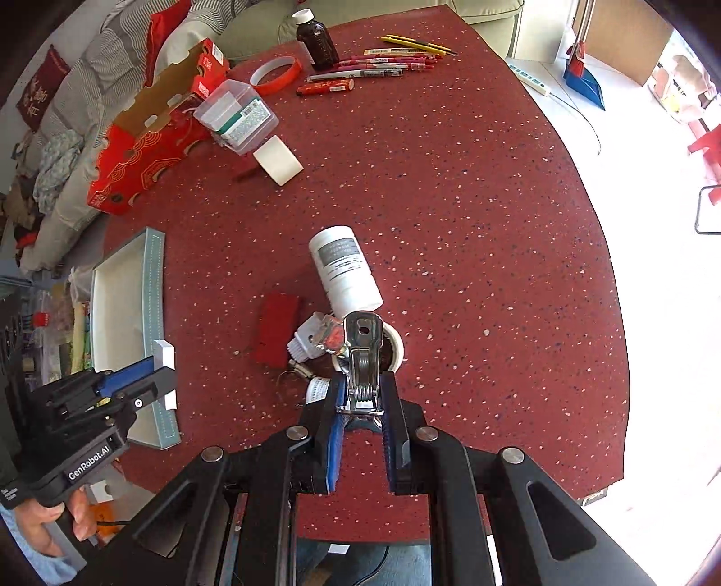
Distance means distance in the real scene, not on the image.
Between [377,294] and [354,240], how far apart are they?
47mm

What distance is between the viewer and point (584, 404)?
0.609 feet

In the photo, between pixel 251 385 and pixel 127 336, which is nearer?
pixel 251 385

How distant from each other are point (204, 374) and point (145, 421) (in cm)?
16.7

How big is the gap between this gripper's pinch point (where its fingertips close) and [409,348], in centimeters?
10.8

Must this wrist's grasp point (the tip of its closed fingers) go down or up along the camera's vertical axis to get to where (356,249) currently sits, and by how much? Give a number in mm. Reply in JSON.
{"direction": "up", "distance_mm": 82}

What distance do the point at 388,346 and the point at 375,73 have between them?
333 millimetres

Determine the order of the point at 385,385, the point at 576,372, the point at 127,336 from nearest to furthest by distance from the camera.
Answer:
the point at 385,385, the point at 576,372, the point at 127,336

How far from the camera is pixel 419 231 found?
0.780ft

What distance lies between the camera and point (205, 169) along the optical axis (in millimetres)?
310

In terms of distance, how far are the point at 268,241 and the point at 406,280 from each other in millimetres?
146

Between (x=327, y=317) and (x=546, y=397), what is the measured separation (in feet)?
0.67

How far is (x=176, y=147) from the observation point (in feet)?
0.98

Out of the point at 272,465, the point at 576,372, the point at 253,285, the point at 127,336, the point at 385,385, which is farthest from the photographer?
the point at 127,336

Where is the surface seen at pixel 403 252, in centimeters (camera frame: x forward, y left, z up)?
(23.9, -3.5, 4.9)

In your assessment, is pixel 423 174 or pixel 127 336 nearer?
pixel 423 174

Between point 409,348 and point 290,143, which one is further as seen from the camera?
point 290,143

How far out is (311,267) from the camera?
25.7 cm

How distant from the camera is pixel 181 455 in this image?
0.28m

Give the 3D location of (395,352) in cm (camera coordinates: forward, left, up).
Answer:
(20.6, -2.4, -3.3)

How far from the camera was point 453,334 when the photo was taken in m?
0.22

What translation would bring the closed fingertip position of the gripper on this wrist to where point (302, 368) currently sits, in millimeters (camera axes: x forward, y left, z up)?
(108, 55, -17)

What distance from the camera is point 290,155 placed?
0.23 m

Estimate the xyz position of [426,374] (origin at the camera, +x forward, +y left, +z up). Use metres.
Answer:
(0.225, -0.053, -0.056)

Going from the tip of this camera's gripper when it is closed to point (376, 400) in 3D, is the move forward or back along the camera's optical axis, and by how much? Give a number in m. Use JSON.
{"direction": "back", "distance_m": 0.018}

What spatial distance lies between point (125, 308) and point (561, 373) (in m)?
0.56

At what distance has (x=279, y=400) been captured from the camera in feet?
0.82
